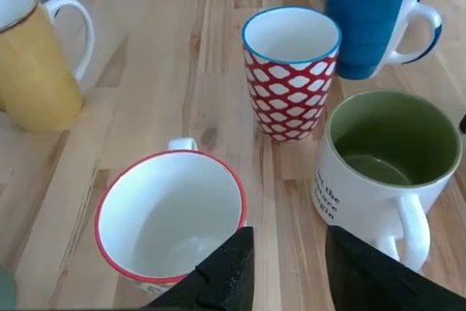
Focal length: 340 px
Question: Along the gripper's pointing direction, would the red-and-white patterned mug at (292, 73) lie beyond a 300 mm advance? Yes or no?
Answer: no

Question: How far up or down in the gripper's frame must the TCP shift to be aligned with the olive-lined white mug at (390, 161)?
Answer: For the arm to point straight at the olive-lined white mug at (390, 161), its up/down shift in the end effector's frame is 35 mm down.

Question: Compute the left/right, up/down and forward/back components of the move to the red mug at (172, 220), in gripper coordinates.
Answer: Measured from the fingertips in the end effector's frame, the red mug at (172, 220) lies 78 mm to the left, 60 mm down and 134 mm forward.

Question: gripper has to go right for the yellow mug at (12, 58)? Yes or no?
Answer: no

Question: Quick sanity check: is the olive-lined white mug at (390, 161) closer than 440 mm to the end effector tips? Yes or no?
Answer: yes

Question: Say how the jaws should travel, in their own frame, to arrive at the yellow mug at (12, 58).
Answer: The TCP reaches the yellow mug at (12, 58) after a tool-frame translation of 228 mm to the left, 56 mm up and 215 mm forward.

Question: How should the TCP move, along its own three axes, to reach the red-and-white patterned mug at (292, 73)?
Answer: In the gripper's own frame, the offset from the fingertips to the red-and-white patterned mug at (292, 73) is 15 mm to the right, 44 mm up and 185 mm forward.

